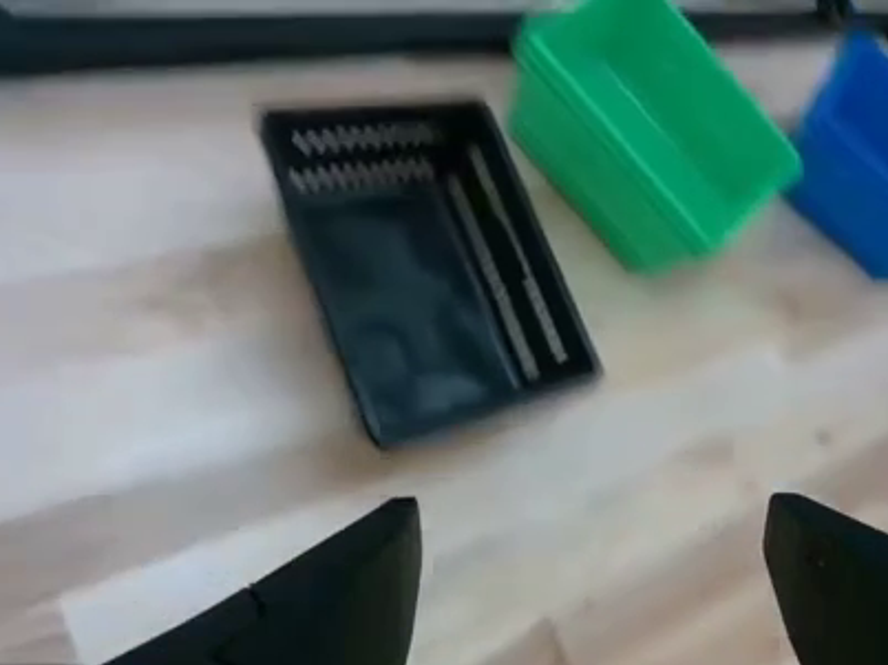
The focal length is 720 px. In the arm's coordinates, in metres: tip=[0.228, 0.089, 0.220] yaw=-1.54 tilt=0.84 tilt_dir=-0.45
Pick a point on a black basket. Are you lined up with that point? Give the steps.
Black basket: at (425, 277)
Going straight down, the gripper lands at: (306, 626)
Error right in the picture ~ 0.040 m
Error up in the picture ~ 0.173 m
Picture right, in the arm's axes = (cos(yaw), sin(yaw)) = (cos(-1.54), sin(-1.54)) = (0.031, -1.000)
Picture up, in the arm's axes = (-sin(yaw), cos(yaw)) = (1.000, 0.031)
Move = error right * picture right + error up * picture up = 0.040 * (0.031, -1.000) + 0.173 * (1.000, 0.031) = (0.174, -0.035) m
Target = tip + move = (0.228, 0.089) + (0.174, -0.035) = (0.402, 0.054) m
Distance to move = sqrt(0.174**2 + (-0.035)**2) = 0.177 m
Lined up (within 0.02 m)? 0.177 >= 0.02, so no
